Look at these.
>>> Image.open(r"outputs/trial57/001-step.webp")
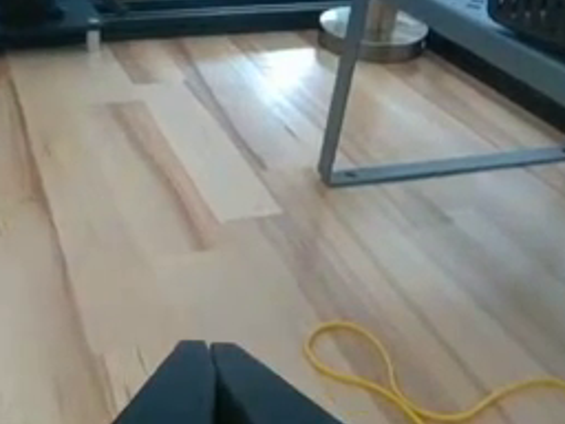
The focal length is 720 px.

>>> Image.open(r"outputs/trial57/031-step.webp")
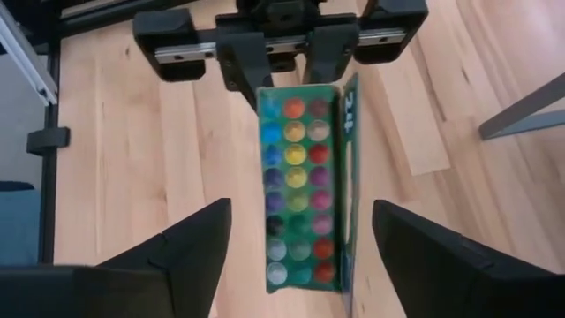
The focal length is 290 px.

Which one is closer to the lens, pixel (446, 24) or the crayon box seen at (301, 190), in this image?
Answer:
crayon box seen at (301, 190)
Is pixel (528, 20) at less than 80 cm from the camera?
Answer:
Yes
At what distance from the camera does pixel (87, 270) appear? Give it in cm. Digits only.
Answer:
3.8
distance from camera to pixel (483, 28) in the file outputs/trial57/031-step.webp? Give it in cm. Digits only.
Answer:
33.6
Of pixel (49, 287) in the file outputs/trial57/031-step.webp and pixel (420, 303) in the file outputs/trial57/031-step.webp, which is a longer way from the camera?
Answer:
pixel (420, 303) in the file outputs/trial57/031-step.webp
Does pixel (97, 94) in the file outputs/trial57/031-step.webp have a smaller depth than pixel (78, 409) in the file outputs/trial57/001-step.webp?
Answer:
No
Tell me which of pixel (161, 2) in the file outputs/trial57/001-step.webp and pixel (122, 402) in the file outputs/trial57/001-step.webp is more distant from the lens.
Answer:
pixel (161, 2) in the file outputs/trial57/001-step.webp
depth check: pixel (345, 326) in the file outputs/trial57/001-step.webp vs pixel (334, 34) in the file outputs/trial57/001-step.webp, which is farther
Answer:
pixel (334, 34) in the file outputs/trial57/001-step.webp
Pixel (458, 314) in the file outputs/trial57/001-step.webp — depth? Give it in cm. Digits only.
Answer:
37.5
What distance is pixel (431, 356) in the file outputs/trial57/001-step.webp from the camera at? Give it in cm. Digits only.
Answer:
34.6
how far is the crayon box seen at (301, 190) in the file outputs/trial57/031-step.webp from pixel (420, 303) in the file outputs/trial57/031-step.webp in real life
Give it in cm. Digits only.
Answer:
5.5
